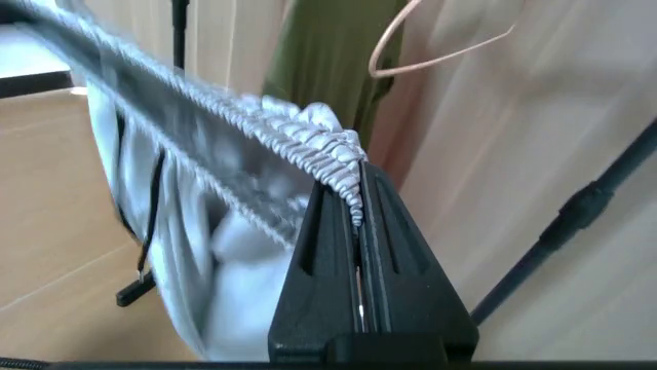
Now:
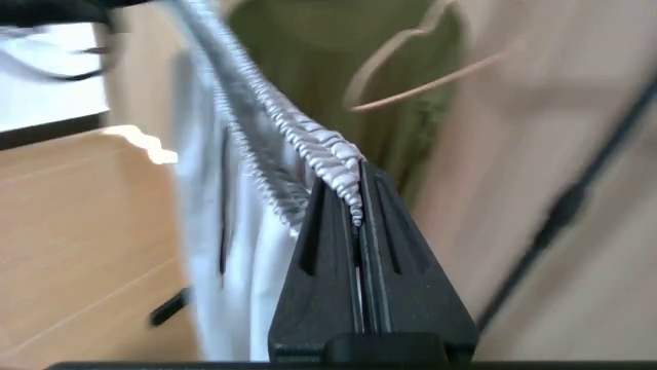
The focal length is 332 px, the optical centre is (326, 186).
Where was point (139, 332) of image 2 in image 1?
[105, 313]
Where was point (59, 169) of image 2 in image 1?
[12, 132]
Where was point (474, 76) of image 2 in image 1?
[480, 55]
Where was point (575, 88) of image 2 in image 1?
[587, 75]
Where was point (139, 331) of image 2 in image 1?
[105, 312]
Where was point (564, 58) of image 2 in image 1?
[580, 40]
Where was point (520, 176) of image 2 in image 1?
[518, 166]
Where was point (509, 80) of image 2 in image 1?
[518, 62]
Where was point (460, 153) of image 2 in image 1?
[456, 138]
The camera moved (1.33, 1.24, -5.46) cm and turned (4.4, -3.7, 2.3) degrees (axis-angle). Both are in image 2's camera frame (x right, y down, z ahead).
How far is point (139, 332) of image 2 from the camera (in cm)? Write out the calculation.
Match in image 1: (105, 313)
Lens distortion: small
Corrected for the turn = (105, 313) rotated by (-4.4, 3.7, -2.3) degrees = (134, 346)
Parallax in y = 346 - 332 = 14 px
Pixels from centre = 346 - 186 = 160 px
Depth = (focal length × move down - pixels from centre × move ahead) / parallax = (332 × 1.24 - 160 × (-5.46)) / 14 = (411.68 - (-873.6)) / 14 = 1285.28 / 14 = 91.8 cm
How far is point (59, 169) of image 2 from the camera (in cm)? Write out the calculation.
Match in image 1: (12, 132)
Lens distortion: too large to triangulate
Estimated depth ≈ 137.4 cm
